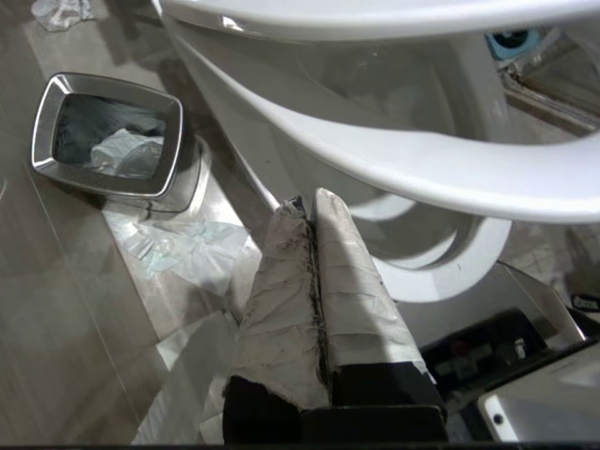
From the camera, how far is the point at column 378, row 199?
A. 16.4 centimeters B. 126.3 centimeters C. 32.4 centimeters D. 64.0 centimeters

D

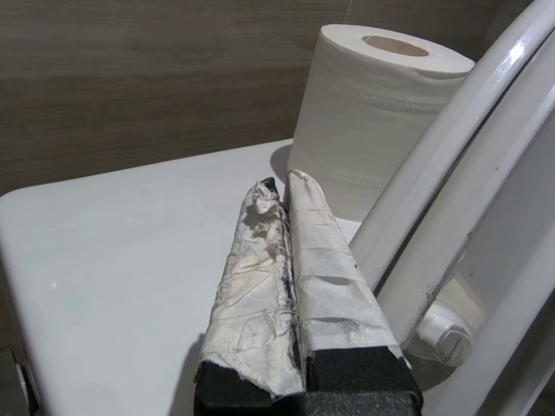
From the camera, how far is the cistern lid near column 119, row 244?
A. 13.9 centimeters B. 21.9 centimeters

B

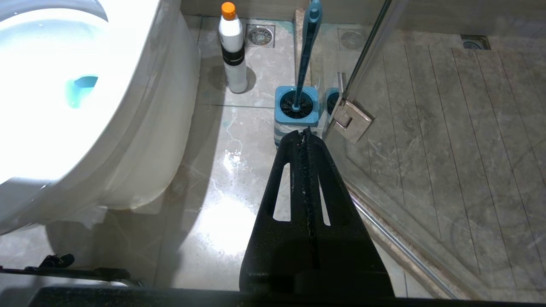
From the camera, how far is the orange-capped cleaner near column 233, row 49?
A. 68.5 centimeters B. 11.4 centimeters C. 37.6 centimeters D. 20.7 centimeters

A

